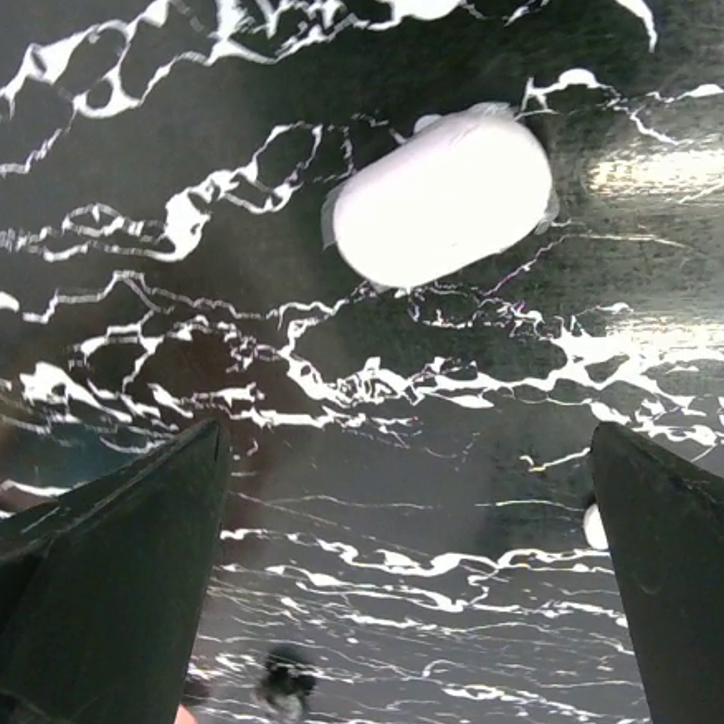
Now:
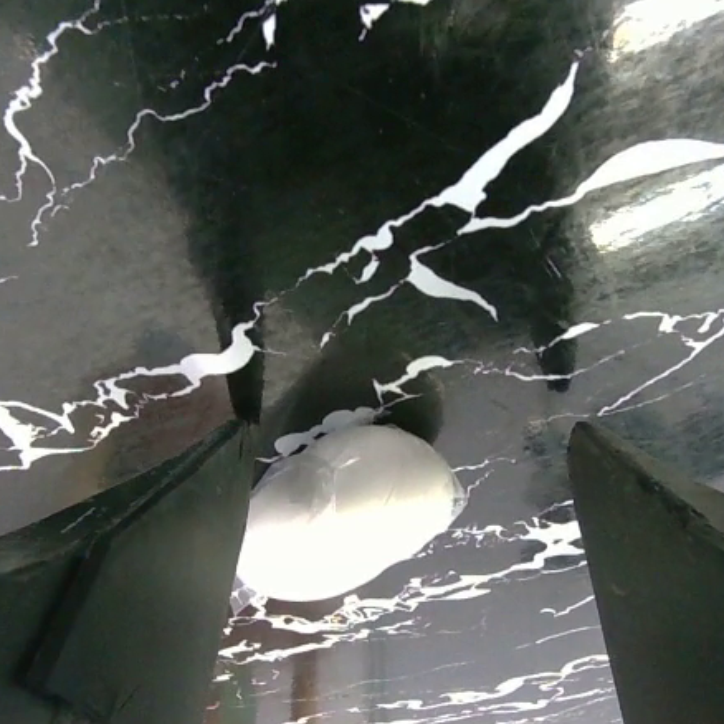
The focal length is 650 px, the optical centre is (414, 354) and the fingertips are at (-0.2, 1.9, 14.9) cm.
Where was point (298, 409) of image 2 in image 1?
[458, 86]
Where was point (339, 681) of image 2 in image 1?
[301, 486]
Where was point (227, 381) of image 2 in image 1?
[420, 29]
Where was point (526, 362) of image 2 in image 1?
[652, 111]
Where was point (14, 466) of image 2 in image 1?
[200, 57]
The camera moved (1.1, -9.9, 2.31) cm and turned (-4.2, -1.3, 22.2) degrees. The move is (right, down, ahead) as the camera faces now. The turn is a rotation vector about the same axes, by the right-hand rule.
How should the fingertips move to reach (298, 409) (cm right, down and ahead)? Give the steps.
Same point in image 1: (458, 86)
Lens distortion: small
Without the rotation = (458, 86) rotated by (4.2, 1.3, -22.2) degrees = (357, 30)
Shift in y = 30 - 409 = -379 px
Pixels from centre = 30 - 354 = -324 px
Depth = (focal length · move down - pixels from centre · move ahead) / shift = (650 · (-9.9) - (-324) · 2.31) / (-379) = (-6435 - (-748.44)) / (-379) = -5686.56 / (-379) = 15.0 cm
Right of the camera = (x - centre x) · depth / focal length = (298 - 414) · 15.0 / 650 = -2.7 cm
Down from the camera = (y - centre y) · depth / focal length = (409 - 354) · 15.0 / 650 = 1.3 cm
Offset = (right, down, depth) - fingertips = (-2.7, 1.3, 15.0) - (-0.2, 1.9, 14.9) = (-2.5, -0.6, 0.1) cm
Between the fingers? maybe
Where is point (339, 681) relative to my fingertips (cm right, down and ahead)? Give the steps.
Same point in image 1: (301, 486)
Lens distortion: small
Without the rotation = (301, 486) rotated by (4.2, 1.3, -22.2) degrees = (365, 467)
Shift in y = 467 - 681 = -214 px
Pixels from centre = 467 - 354 = 113 px
Depth = (focal length · move down - pixels from centre · move ahead) / shift = (650 · (-9.9) - 113 · 2.31) / (-214) = (-6435 - 261.03) / (-214) = -6696.03 / (-214) = 31.3 cm
Right of the camera ≈ -3.7 cm
Down from the camera ≈ 15.9 cm
Offset = (right, down, depth) - fingertips = (-3.7, 15.9, 31.3) - (-0.2, 1.9, 14.9) = (-3.5, 14.0, 16.4) cm
Between the fingers? no
